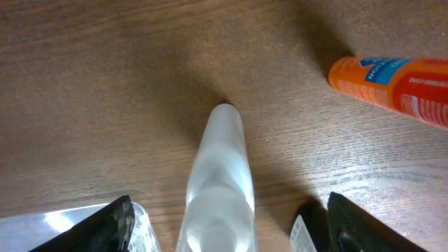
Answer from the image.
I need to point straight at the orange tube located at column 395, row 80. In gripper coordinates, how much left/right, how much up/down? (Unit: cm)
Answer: right 8.3 cm and up 4.6 cm
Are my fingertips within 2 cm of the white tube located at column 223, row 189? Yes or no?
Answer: yes
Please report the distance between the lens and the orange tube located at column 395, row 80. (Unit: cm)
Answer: ~10.7 cm
